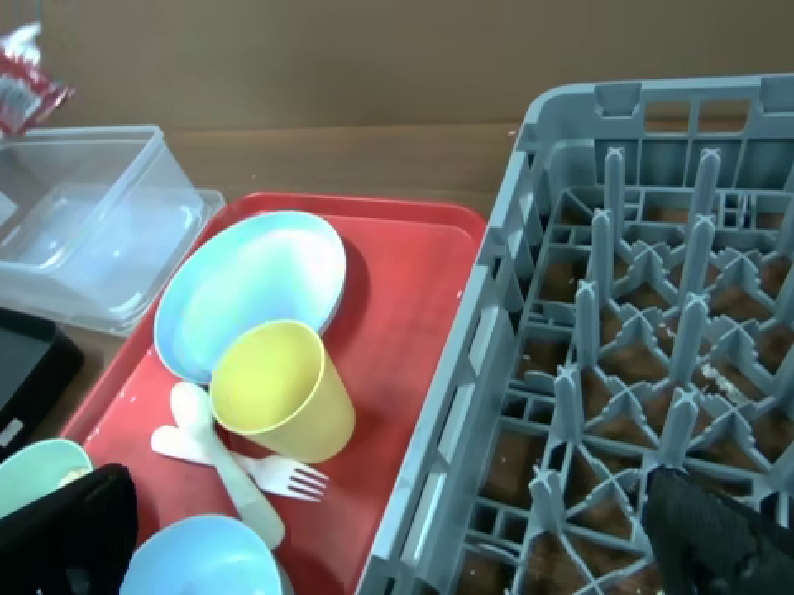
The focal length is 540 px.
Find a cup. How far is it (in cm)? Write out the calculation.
Position in the image: (277, 389)
Opposite edges: (245, 332), (310, 462)
Span in pixels = √((310 - 245)² + (462 - 332)²) = 145 px
Actual span ≈ 9.5 cm
Depth = focal length × actual span / span in pixels = 540 × 9.5 / 145 = 35.4 cm
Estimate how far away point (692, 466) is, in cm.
29.0
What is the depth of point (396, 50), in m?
0.51
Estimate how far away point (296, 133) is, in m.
0.63
